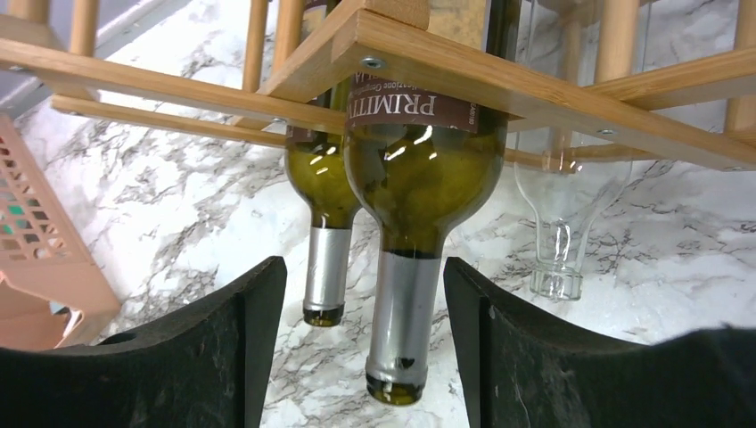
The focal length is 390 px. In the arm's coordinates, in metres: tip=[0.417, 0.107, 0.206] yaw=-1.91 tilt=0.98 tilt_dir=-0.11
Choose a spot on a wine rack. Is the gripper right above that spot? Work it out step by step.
Wine rack: at (373, 39)
Going straight down, the gripper lands at: (386, 262)
Error right in the picture ≈ 0.022 m, ignoring height (the point only appears left of the landing spot because of the viewpoint)
Error up in the picture ≈ 0.060 m
Picture right, in the arm's axes = (cos(yaw), sin(yaw)) = (cos(-1.91), sin(-1.91)) = (-0.333, -0.943)
Picture up, in the arm's axes = (-sin(yaw), cos(yaw)) = (0.943, -0.333)
Move = error right * picture right + error up * picture up = 0.022 * (-0.333, -0.943) + 0.060 * (0.943, -0.333) = (0.049, -0.041) m
Goal = tip + move = (0.417, 0.107) + (0.049, -0.041) = (0.466, 0.066) m
Distance to move = sqrt(0.049^2 + (-0.041)^2) = 0.064 m
Lined up (within 0.02 m)? 0.064 >= 0.02, so no
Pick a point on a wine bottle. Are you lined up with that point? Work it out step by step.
Wine bottle: at (423, 152)
Going straight down, the gripper lands at: (386, 262)
Error right in the picture ≈ 0.023 m
Error up in the picture ≈ 0.043 m
Picture right, in the arm's axes = (cos(yaw), sin(yaw)) = (cos(-1.91), sin(-1.91)) = (-0.333, -0.943)
Picture up, in the arm's axes = (-sin(yaw), cos(yaw)) = (0.943, -0.333)
Move = error right * picture right + error up * picture up = 0.023 * (-0.333, -0.943) + 0.043 * (0.943, -0.333) = (0.033, -0.036) m
Goal = tip + move = (0.417, 0.107) + (0.033, -0.036) = (0.450, 0.071) m
Distance to move = sqrt(0.033^2 + (-0.036)^2) = 0.049 m
Lined up (within 0.02 m)? 0.049 >= 0.02, so no
